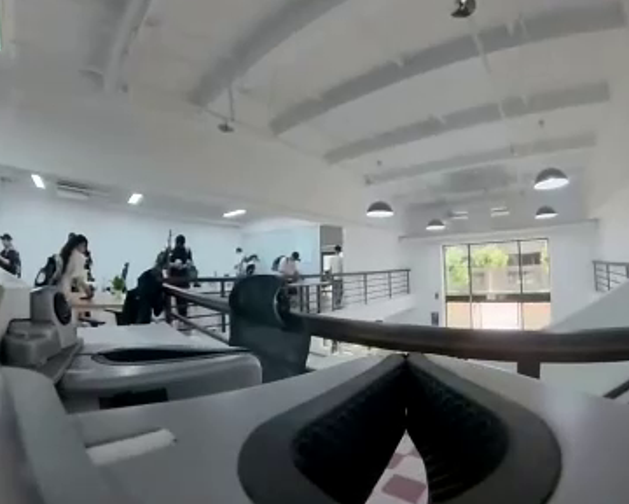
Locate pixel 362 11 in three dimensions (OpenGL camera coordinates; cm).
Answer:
(29.5, 237.3, -201.0)

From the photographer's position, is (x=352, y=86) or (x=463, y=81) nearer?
(x=463, y=81)

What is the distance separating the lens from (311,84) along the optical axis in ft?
11.074

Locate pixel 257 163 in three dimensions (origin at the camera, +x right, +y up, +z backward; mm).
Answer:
(-1045, 1515, -4669)

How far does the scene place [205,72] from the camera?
308.2cm

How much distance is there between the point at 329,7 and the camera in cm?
185.4

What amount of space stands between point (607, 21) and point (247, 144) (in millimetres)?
5380

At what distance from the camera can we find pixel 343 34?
236.8 cm

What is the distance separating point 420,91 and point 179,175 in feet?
12.453

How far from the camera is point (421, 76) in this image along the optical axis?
2.770 m

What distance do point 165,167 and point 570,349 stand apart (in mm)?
4730

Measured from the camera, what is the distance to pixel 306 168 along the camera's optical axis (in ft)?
17.020

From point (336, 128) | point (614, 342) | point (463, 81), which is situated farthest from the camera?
point (336, 128)

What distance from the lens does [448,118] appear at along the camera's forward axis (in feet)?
11.866

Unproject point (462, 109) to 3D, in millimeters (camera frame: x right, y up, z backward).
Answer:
(2228, 2291, -3352)

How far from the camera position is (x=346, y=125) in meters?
4.312

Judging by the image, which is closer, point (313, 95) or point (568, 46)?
point (568, 46)

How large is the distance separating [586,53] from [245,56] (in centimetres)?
415.5

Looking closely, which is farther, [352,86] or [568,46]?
[352,86]

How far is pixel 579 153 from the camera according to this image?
9.933 ft

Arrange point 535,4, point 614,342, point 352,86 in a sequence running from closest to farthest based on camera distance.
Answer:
1. point 614,342
2. point 535,4
3. point 352,86

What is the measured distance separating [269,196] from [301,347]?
4282 millimetres

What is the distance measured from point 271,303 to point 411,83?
3481 millimetres
